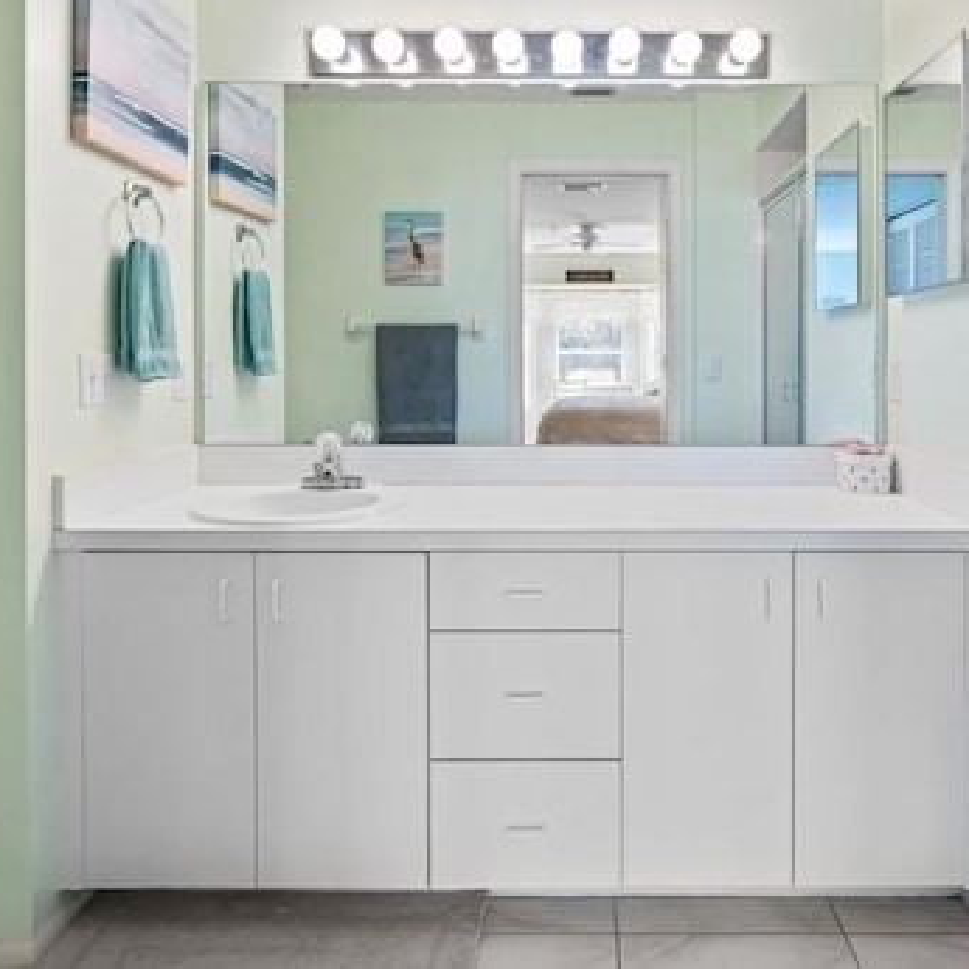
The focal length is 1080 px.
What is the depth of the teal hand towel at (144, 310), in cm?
229.9
